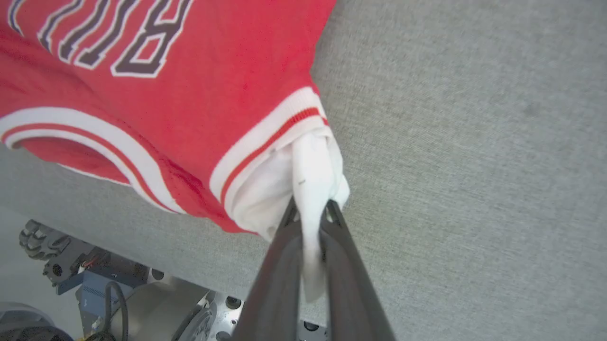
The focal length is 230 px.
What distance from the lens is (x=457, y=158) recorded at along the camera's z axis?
0.415 ft

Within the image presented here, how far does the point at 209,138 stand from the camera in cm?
11.4

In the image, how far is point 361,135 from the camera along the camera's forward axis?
13.0cm

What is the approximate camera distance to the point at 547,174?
124mm

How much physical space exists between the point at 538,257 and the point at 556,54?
4.43 inches

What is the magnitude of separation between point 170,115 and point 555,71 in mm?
203

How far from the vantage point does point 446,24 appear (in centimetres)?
11.9

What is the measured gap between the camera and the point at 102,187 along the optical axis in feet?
0.514

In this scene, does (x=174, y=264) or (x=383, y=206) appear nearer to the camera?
(x=383, y=206)

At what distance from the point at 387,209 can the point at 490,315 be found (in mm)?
89

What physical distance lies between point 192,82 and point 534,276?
218 mm

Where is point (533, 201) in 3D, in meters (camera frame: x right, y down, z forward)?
(0.127, 0.017, 0.126)

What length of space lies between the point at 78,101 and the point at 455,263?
0.231 m

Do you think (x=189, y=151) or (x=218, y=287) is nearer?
(x=189, y=151)

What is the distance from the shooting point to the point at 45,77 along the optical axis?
0.421ft

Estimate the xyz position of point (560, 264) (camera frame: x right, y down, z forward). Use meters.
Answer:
(0.149, 0.055, 0.129)

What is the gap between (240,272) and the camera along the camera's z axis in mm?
154

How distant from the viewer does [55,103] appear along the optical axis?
12.4 cm

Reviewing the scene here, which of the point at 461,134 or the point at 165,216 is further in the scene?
the point at 165,216

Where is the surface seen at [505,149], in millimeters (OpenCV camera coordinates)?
(109, -11, 124)

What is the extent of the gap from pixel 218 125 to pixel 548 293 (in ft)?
0.687
